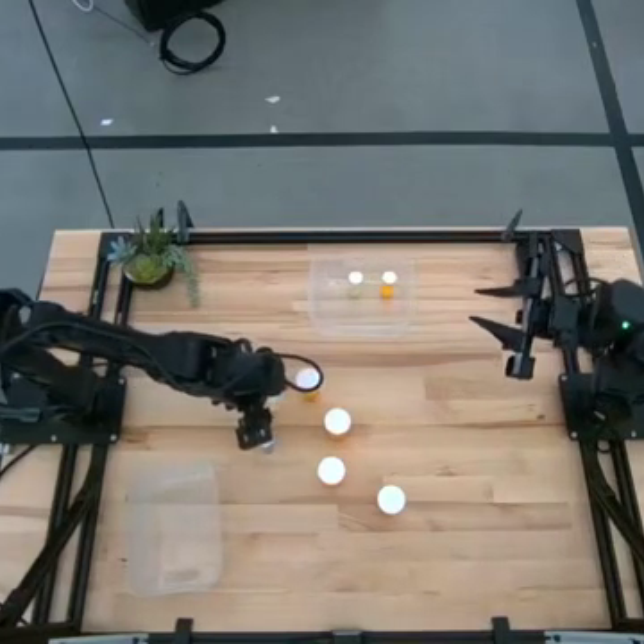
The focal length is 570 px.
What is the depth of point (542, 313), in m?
0.797
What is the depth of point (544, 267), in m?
0.796
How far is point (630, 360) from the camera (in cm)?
79.1
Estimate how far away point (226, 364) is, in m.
0.804
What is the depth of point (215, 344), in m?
0.814
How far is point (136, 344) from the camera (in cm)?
73.3
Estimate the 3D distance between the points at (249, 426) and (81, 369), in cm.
28.4
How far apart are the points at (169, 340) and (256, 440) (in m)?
0.225
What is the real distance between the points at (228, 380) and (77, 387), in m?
0.274
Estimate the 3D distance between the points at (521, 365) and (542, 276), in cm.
12.9
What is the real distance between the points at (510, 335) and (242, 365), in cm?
37.7
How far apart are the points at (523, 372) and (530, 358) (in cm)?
2.2
